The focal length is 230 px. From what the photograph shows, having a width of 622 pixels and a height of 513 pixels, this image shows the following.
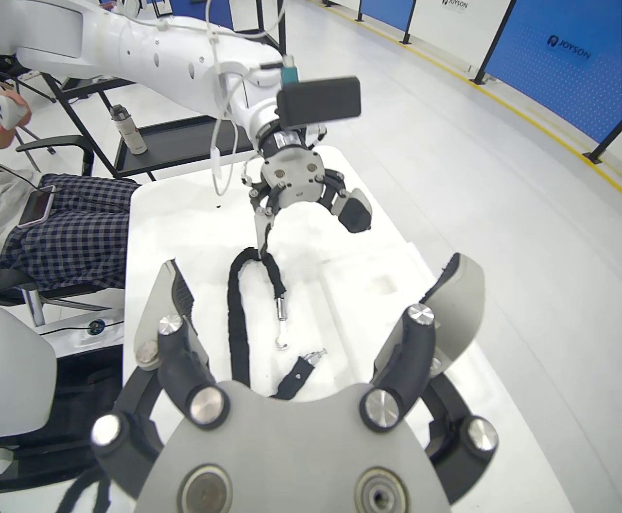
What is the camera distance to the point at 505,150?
1737mm

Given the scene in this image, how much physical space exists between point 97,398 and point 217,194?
0.66 metres

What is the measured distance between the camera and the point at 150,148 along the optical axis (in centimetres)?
102.8

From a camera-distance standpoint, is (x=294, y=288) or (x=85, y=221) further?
(x=85, y=221)

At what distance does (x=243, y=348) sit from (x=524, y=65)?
331.4 centimetres

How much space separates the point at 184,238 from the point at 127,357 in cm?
25.5

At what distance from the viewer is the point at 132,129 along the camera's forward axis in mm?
957

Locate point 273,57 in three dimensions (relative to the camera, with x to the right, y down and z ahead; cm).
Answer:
(-3.7, -23.5, 27.8)

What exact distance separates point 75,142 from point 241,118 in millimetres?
807

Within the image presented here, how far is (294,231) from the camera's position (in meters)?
0.54

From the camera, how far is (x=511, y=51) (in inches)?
78.20

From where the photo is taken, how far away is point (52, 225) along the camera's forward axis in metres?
0.56

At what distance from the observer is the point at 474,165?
1.63m

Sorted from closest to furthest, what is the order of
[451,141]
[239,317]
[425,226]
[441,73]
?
[239,317] → [425,226] → [451,141] → [441,73]

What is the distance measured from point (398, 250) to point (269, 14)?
4541 mm

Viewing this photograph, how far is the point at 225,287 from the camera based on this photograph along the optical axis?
46.3cm

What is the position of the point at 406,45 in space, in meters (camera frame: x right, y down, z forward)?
(1.407, -2.735, 2.961)

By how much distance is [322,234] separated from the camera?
531 mm

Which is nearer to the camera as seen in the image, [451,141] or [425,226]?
[425,226]

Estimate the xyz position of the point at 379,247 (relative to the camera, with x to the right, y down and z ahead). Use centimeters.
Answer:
(16.8, 0.0, 50.7)

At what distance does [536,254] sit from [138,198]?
1.86 m

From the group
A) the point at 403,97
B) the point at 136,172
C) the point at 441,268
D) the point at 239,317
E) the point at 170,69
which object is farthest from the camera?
the point at 403,97

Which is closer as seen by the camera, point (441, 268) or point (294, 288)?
point (294, 288)
